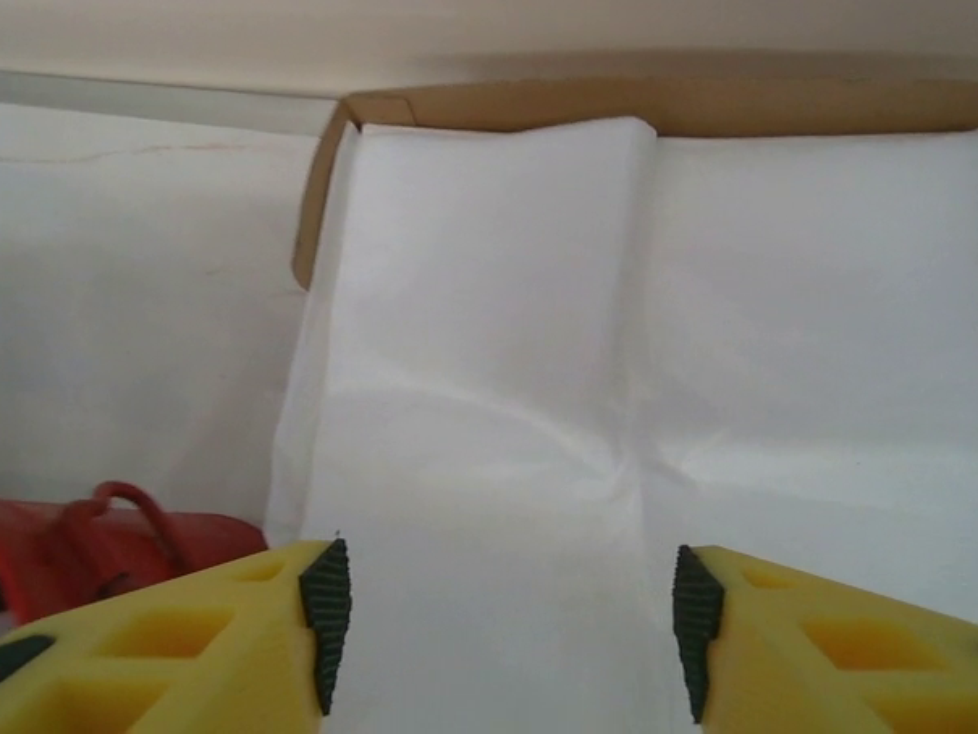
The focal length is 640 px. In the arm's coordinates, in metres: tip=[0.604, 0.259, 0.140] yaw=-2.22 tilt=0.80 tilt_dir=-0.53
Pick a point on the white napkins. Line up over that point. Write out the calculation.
White napkins: pixel (636, 362)
Spot straight below the gripper: (542, 567)
Gap right in the picture ≈ 0.026 m
Gap up in the picture ≈ 0.053 m
Picture right, in the arm's axes = (cos(yaw), sin(yaw)) = (cos(-2.22), sin(-2.22)) = (-0.605, -0.797)
Picture up, in the arm's axes = (-sin(yaw), cos(yaw)) = (0.797, -0.605)
Move = gap right × picture right + gap up × picture up = 0.026 × (-0.605, -0.797) + 0.053 × (0.797, -0.605) = (0.027, -0.053) m
Goal = tip + move = (0.604, 0.259) + (0.027, -0.053) = (0.631, 0.206) m
Length of the move = √(0.027² + (-0.053)²) = 0.059 m
Lined up already (within 0.02 m)? 0.059 ≥ 0.02, so no
